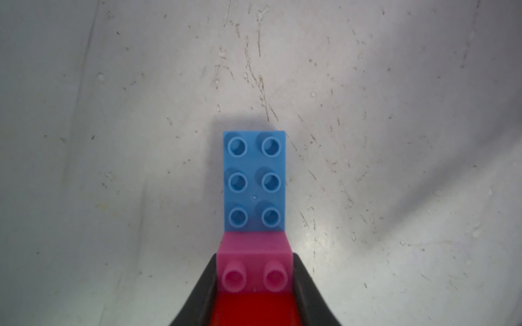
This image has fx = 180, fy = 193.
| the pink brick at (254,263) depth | 8 cm |
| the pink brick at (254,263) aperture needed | 3 cm |
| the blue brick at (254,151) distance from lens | 9 cm |
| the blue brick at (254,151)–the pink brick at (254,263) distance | 5 cm |
